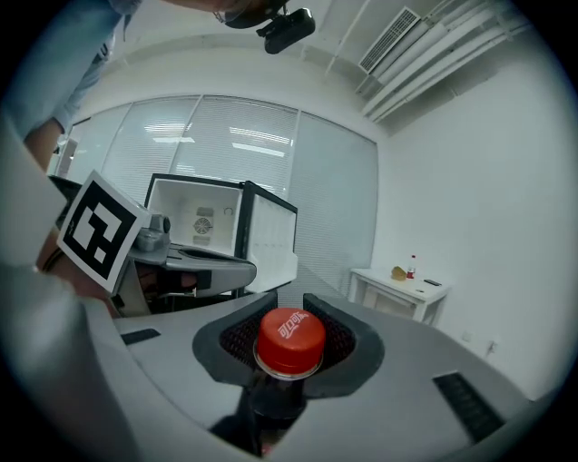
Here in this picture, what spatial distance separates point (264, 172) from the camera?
114.0cm

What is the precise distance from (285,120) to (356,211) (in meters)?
1.19

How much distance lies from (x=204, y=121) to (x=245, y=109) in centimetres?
41.9

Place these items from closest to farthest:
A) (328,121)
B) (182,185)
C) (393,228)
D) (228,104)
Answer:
(182,185), (228,104), (328,121), (393,228)

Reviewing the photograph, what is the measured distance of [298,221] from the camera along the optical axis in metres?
1.22

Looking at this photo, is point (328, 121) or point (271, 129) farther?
point (328, 121)

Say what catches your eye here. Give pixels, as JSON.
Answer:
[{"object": "red-capped dark plastic soda bottle", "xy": [289, 341]}]

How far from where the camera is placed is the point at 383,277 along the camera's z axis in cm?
105.9

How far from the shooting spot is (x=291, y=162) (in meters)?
1.18

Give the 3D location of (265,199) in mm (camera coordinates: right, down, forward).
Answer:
(-101, -135, 573)

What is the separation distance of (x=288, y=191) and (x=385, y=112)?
1.65 m

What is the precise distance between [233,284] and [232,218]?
0.60 meters

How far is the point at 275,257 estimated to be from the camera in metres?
0.65

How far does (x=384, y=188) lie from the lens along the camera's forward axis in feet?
4.68

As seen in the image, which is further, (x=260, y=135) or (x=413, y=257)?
(x=260, y=135)

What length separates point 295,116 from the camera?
1180 mm

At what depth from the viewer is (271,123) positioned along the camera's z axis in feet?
3.72

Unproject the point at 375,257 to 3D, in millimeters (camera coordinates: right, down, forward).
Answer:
(976, 305, 1401)
